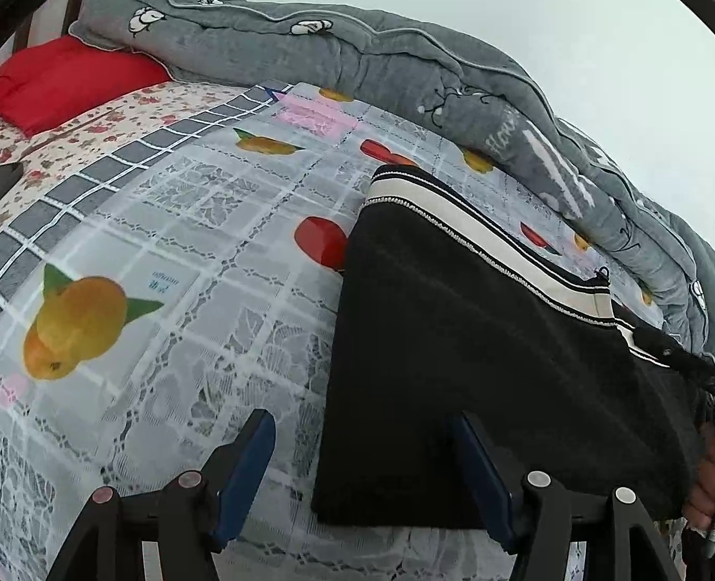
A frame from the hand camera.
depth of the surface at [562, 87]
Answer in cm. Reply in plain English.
The camera is 56.4 cm from the surface at [562, 87].
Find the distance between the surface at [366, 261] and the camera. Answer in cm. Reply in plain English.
Looks like 17.0 cm.
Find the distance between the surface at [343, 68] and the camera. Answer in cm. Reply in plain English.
45.6 cm from the camera.
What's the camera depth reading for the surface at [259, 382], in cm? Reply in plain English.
The camera is 12.8 cm from the surface at [259, 382].
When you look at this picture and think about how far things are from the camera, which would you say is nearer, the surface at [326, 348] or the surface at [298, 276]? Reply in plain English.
The surface at [326, 348] is closer to the camera.
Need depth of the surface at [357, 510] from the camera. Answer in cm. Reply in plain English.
About 9.8 cm.
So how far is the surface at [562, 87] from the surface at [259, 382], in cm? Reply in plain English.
It comes to 89.0 cm.
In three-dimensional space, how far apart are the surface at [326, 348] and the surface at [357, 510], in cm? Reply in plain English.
My estimate is 7.7 cm.
